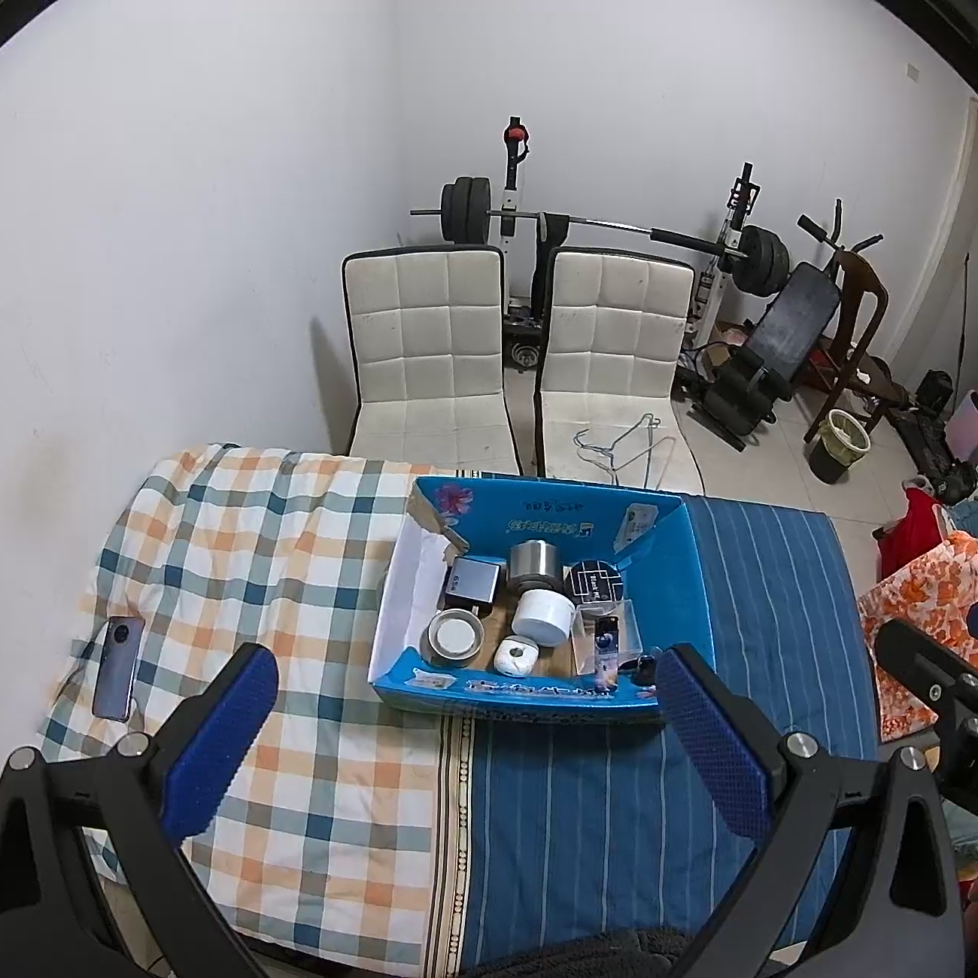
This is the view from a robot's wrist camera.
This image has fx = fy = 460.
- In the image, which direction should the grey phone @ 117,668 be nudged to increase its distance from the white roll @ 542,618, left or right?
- Left.
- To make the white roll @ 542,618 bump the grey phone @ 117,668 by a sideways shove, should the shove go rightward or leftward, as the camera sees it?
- Leftward.
